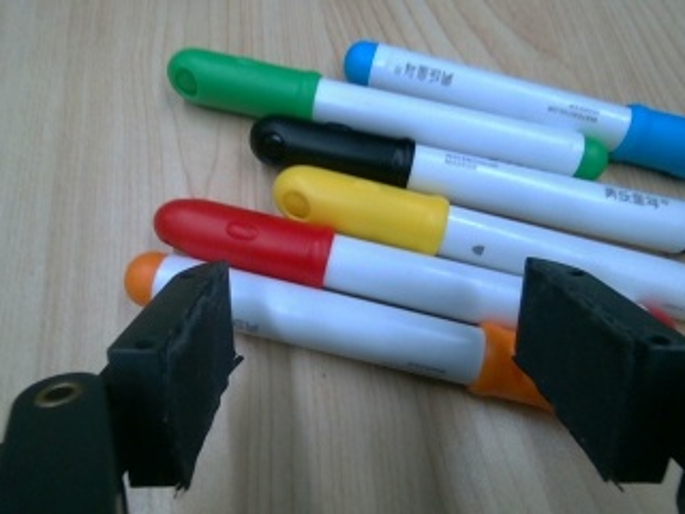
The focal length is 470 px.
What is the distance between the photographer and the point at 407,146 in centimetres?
12.9

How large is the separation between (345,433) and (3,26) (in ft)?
0.58

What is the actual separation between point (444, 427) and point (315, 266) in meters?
0.05

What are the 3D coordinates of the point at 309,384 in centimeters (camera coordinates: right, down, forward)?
(-0.8, 3.2, 11.8)

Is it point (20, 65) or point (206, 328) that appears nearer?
point (206, 328)

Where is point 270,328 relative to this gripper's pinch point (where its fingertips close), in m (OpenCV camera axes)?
(-0.024, 0.011, -0.001)

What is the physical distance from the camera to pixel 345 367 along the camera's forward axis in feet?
0.40

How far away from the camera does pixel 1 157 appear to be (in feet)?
0.45

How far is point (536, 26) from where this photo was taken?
0.18 metres

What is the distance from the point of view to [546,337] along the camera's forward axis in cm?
8.3

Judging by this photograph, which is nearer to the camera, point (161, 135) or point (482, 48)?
point (161, 135)

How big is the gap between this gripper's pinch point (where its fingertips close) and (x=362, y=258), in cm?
0.8

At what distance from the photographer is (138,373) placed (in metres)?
0.06

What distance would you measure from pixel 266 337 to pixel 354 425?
0.03 metres

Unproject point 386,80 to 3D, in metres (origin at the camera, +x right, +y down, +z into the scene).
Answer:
(0.014, -0.055, 0.145)

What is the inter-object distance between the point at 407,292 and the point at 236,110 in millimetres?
78

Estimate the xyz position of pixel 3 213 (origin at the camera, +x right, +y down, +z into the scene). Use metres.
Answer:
(-0.097, -0.013, 0.131)

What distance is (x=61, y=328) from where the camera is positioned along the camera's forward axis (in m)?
0.12

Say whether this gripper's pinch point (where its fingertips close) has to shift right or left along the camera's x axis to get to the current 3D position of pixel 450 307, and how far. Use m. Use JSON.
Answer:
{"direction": "right", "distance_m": 0.020}

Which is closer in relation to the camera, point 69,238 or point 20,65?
point 69,238

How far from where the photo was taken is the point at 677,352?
0.202ft

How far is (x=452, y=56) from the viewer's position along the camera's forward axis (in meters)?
0.17

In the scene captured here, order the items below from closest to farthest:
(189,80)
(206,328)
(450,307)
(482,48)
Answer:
1. (206,328)
2. (450,307)
3. (189,80)
4. (482,48)

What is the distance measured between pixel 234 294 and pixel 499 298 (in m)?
0.07

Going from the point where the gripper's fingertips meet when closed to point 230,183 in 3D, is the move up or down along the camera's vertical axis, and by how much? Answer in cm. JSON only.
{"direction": "up", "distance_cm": 2.9}

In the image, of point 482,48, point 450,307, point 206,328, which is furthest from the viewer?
point 482,48
